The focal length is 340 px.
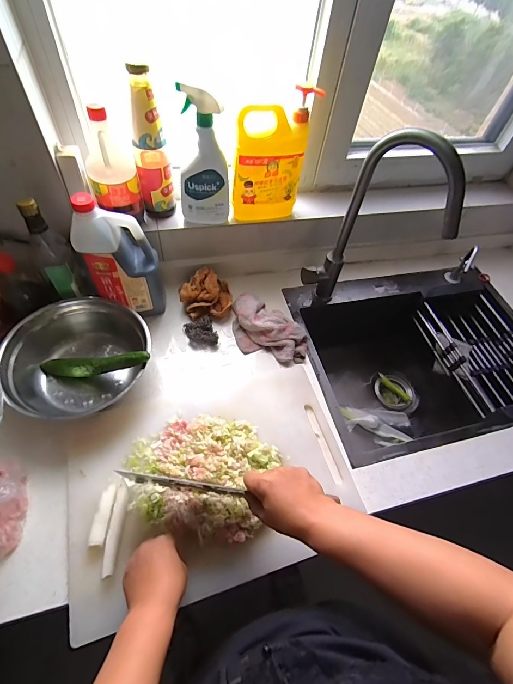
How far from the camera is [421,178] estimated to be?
3.160ft

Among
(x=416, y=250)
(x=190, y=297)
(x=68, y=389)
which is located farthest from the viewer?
(x=416, y=250)

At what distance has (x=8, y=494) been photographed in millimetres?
433

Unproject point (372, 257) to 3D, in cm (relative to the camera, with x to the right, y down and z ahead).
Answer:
(34.2, -24.7, 99.4)

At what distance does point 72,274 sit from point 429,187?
0.968m

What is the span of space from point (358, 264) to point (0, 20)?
2.786ft

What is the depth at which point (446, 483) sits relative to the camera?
0.637 m

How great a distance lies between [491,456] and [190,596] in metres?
0.611

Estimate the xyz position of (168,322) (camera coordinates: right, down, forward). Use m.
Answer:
(-0.204, -0.044, 0.777)

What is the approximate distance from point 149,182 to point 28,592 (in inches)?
28.62

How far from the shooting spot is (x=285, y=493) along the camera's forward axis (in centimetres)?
42.6

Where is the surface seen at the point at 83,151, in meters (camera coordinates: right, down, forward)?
(-0.342, -0.378, 0.669)

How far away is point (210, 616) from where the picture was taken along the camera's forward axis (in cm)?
103.5

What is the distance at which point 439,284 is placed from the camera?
0.984 metres

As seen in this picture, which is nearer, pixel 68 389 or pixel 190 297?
pixel 68 389

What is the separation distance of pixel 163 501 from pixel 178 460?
6.6 centimetres

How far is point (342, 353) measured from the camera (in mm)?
1240

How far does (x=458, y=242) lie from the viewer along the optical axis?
104.6 centimetres

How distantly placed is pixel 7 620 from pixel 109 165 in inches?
28.48

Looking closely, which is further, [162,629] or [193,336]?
[193,336]

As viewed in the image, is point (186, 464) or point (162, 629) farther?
point (186, 464)

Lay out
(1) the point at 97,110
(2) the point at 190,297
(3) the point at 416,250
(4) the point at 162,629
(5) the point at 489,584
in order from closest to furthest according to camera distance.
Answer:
1. (5) the point at 489,584
2. (4) the point at 162,629
3. (1) the point at 97,110
4. (2) the point at 190,297
5. (3) the point at 416,250

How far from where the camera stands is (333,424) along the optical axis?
0.675 m
